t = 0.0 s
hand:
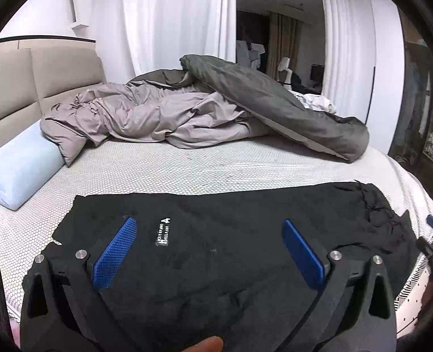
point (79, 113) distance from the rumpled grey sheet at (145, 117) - 0.379 m.
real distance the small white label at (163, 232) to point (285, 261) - 0.281 m.
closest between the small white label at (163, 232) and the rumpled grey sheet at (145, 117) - The small white label.
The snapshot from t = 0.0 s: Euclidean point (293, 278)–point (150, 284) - 0.272 m.
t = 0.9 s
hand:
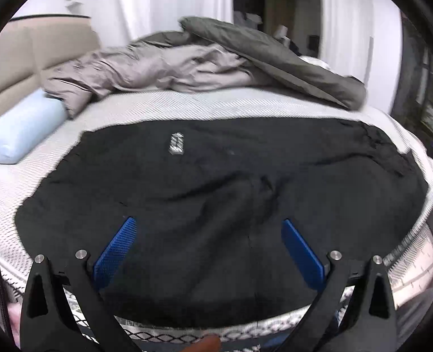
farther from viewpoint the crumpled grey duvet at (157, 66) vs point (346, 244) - The crumpled grey duvet at (157, 66).
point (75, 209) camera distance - 0.190 m.
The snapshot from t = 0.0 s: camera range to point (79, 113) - 0.644 m.
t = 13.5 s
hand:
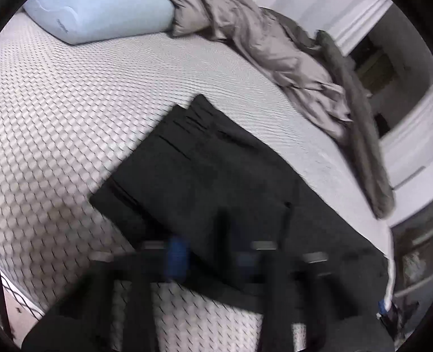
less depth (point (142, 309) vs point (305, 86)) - Point (142, 309).
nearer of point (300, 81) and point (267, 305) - Point (267, 305).
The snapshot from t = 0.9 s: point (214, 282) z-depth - 0.142 m.
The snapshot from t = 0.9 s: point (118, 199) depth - 0.217 m.
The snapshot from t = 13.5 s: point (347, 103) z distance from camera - 0.600 m.
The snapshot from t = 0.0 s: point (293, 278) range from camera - 0.275 m.
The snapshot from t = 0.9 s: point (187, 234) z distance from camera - 0.182 m.
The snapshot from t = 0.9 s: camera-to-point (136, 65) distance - 0.666 m.
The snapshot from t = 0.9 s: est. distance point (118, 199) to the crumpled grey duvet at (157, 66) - 0.721 m.
